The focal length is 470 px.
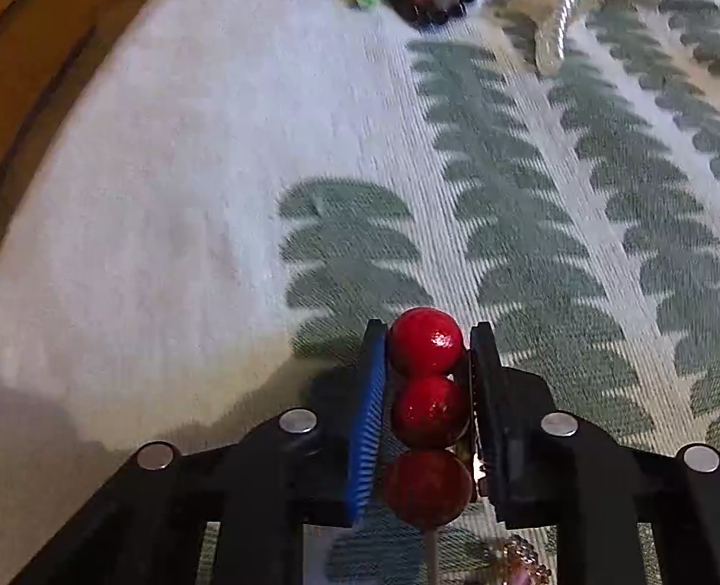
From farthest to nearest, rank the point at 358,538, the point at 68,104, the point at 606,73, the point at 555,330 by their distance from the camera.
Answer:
the point at 68,104, the point at 606,73, the point at 555,330, the point at 358,538

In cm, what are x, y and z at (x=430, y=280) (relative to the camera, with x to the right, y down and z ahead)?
(2.3, -0.4, 15.2)

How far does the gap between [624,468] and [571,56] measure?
22.5 cm

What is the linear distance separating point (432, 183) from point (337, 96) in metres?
0.059

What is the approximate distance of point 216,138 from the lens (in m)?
0.177

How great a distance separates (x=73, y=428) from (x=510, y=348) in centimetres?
14.5

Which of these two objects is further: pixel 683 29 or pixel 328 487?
pixel 683 29

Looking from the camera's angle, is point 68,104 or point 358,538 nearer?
point 358,538

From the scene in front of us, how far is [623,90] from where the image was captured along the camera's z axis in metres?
0.194

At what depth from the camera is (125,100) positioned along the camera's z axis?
20.7 centimetres

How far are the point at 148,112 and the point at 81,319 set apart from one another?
104 millimetres

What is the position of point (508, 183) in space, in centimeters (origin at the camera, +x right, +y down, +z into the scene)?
(5.7, -4.1, 17.0)

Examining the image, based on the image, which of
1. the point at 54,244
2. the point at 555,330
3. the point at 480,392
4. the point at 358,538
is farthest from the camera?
the point at 54,244

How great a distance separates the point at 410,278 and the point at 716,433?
0.119m

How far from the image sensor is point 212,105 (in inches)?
7.37

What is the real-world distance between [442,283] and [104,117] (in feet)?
0.612

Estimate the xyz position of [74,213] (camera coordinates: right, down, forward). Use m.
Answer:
(-0.125, -0.028, 0.175)

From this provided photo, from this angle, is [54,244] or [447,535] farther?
[54,244]

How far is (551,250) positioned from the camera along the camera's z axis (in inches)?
6.09

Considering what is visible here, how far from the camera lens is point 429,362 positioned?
106 millimetres

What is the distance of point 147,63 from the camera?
221mm

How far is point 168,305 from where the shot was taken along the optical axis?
0.146 meters

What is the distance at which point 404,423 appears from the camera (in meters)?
0.101
